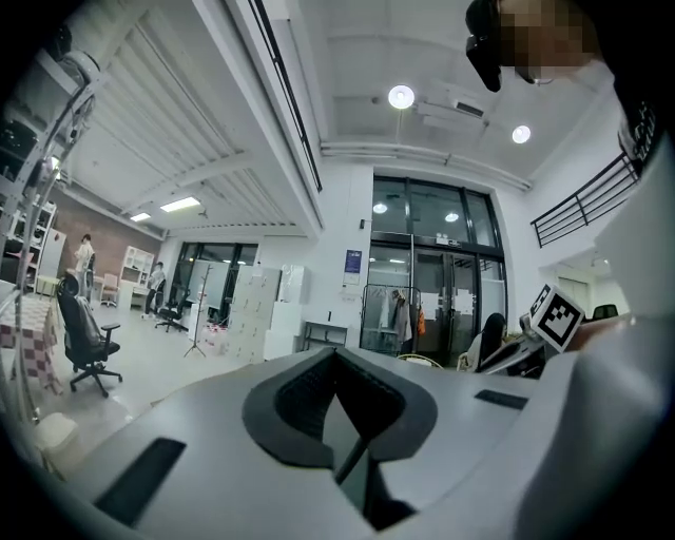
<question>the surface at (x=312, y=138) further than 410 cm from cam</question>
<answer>No</answer>
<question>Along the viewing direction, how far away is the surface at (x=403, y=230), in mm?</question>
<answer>Its depth is about 3352 mm.</answer>
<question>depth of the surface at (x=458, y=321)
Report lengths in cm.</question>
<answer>The camera is 272.6 cm from the surface at (x=458, y=321).</answer>
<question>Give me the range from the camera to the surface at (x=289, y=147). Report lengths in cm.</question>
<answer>Close to 147.2 cm.</answer>
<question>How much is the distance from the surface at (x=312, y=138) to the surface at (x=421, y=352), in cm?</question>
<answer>The distance is about 497.6 cm.</answer>
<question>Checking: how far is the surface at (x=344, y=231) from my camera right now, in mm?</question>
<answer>3191 mm from the camera.</answer>
